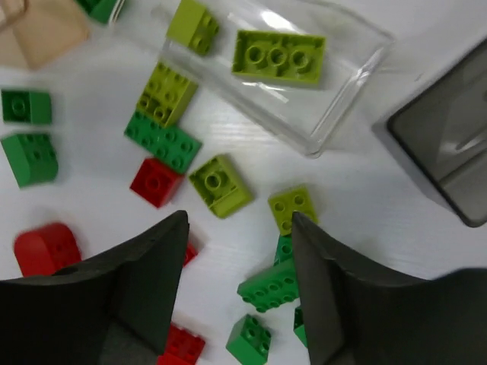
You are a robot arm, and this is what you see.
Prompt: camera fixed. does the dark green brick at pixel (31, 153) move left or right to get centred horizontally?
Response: right

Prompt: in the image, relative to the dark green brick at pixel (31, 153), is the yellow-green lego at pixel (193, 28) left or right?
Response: right

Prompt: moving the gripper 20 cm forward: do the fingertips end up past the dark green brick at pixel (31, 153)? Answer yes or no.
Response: Yes

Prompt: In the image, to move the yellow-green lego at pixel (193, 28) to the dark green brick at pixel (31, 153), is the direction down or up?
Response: down

